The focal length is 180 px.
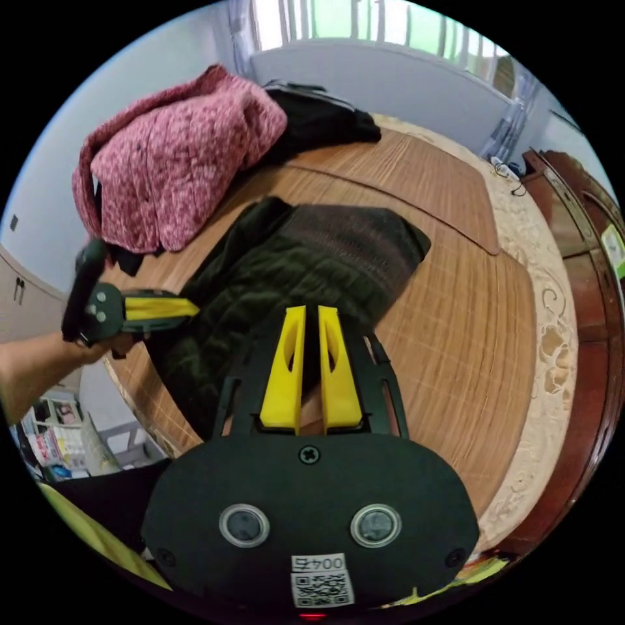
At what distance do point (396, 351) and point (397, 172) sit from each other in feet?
1.740

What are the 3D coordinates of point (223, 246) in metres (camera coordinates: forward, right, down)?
(0.286, -0.163, -0.128)

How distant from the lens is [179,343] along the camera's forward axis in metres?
0.247

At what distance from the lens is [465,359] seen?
0.268 meters

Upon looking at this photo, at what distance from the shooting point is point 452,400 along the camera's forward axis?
0.816 feet

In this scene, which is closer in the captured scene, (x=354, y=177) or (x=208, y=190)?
(x=208, y=190)

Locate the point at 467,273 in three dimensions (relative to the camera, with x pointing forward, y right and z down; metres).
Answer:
(0.319, 0.348, -0.103)

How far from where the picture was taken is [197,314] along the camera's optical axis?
10.40 inches

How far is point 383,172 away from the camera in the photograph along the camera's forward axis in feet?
1.343

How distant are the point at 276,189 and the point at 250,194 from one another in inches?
2.71

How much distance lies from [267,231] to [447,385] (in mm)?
410

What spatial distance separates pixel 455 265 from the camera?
324mm

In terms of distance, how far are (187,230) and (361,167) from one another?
1.649ft

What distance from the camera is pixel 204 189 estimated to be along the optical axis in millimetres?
301

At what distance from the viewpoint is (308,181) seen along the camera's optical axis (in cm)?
40.4

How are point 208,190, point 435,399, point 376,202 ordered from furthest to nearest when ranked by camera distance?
point 376,202 > point 208,190 > point 435,399

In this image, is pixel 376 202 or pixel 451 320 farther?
pixel 376 202

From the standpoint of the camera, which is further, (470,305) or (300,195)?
(300,195)

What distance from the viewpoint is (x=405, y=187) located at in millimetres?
391

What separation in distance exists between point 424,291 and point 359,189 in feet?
0.995

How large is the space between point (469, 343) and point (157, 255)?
0.771 meters

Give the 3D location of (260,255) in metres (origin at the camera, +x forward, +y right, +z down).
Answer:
(0.283, -0.089, -0.104)

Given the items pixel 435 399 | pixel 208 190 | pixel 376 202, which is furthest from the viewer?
pixel 376 202
